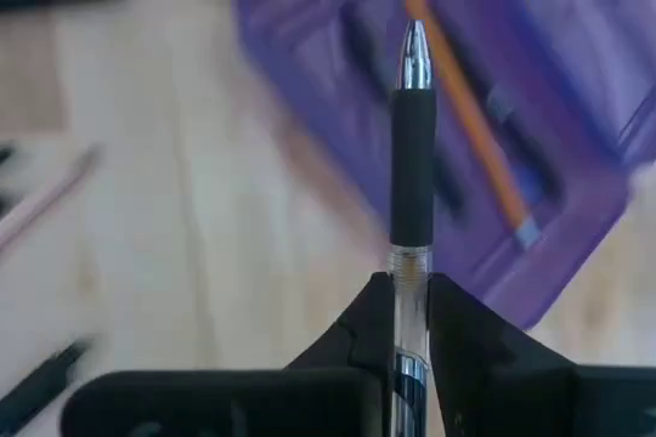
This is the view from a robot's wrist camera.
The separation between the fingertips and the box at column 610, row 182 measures 20 centimetres.
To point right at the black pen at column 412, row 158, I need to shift 0 centimetres right and 4 centimetres up.
